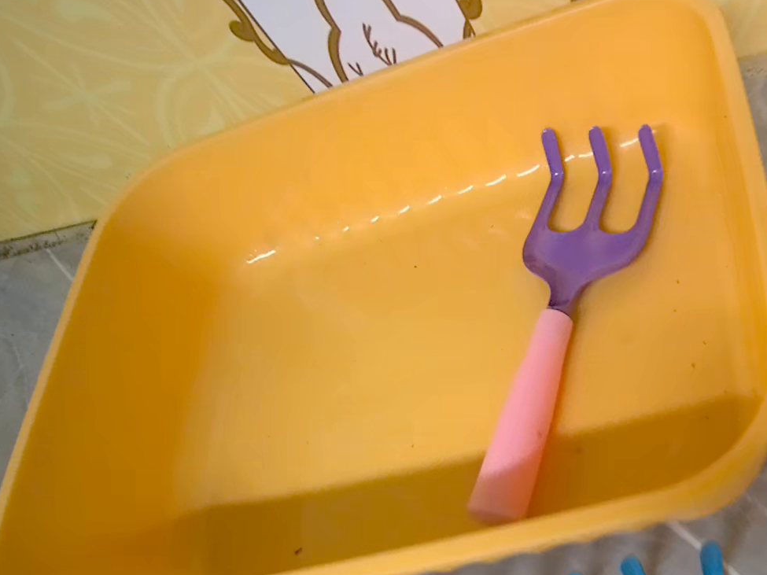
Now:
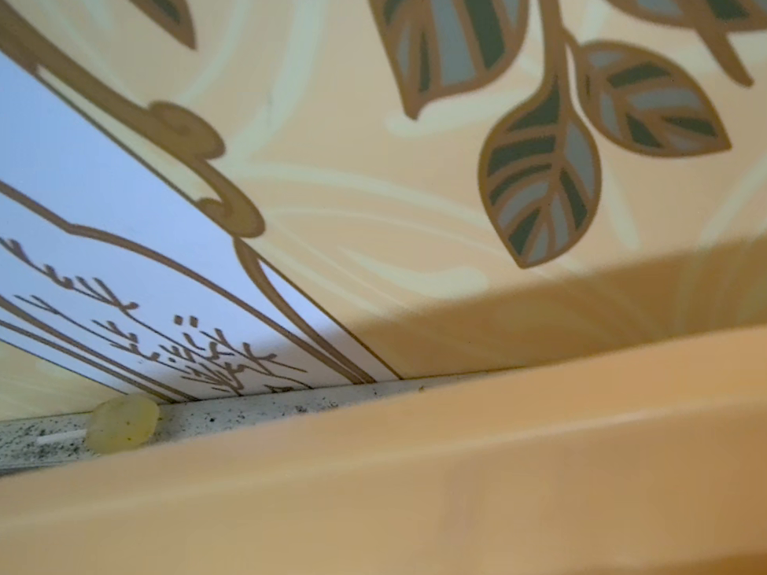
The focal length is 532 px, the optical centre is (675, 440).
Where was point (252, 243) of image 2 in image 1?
[472, 22]
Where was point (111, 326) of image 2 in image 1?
hidden
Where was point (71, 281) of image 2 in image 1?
[380, 49]
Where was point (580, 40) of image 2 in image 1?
out of view
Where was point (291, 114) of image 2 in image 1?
out of view
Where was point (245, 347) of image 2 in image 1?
hidden
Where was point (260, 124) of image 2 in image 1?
out of view
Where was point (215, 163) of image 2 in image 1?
out of view
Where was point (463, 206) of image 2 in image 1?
out of view
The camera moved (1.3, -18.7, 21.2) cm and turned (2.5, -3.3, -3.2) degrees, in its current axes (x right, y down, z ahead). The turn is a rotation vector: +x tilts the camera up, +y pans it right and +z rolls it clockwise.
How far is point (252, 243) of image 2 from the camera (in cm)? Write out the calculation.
Same point in image 1: (472, 22)
Lens distortion: small, but non-square pixels can throw off triangulation
Depth by eye ~ 13.5 cm
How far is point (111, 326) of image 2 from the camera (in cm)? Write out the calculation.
Same point in image 1: hidden, so can't triangulate
Depth by eye ~ 16.5 cm
